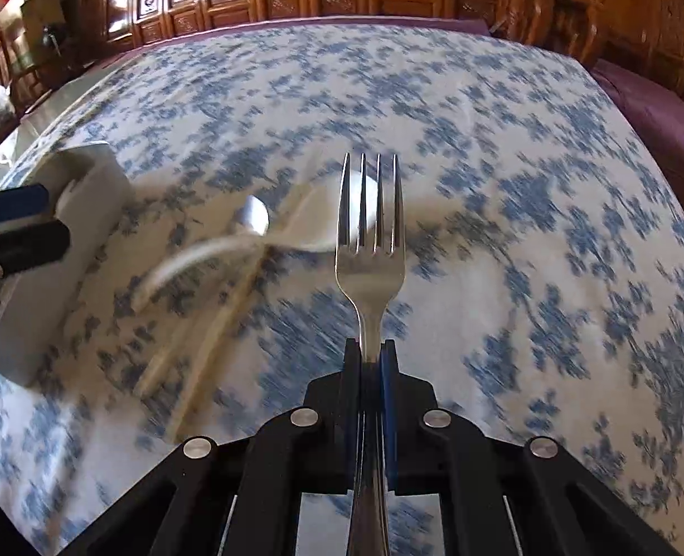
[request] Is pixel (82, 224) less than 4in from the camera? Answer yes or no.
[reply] No
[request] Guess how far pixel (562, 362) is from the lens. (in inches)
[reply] About 6.2in
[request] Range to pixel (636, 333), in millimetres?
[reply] About 157mm
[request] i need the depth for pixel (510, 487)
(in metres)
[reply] About 0.061m
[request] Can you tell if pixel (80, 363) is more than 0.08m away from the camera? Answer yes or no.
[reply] Yes
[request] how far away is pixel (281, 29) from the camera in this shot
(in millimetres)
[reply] About 539mm
